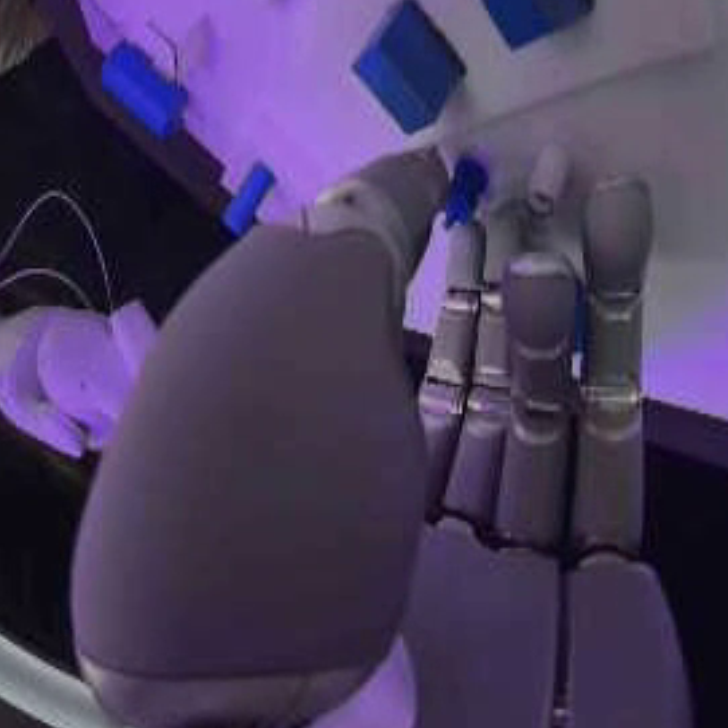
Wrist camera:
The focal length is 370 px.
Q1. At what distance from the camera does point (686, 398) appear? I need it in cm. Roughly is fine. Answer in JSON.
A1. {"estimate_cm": 14}

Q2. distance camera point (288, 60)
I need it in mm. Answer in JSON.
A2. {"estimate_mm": 118}

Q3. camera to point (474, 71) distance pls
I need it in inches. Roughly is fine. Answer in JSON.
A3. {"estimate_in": 3}

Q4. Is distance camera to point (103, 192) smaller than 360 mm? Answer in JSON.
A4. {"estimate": false}

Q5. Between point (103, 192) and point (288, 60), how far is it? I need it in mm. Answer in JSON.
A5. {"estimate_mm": 552}

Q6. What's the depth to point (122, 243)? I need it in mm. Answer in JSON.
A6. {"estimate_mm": 517}

